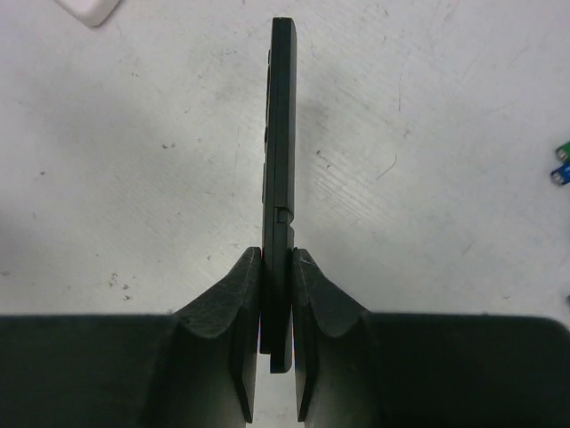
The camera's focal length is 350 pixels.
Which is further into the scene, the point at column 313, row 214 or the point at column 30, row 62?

Probably the point at column 30, row 62.

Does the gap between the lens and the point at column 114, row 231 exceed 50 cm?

No

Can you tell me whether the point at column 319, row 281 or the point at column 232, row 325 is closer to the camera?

The closer one is the point at column 232, row 325.

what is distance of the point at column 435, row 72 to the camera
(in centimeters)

Roughly 22.2 cm from the viewpoint.

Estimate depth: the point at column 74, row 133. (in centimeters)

Around 25.7 cm.

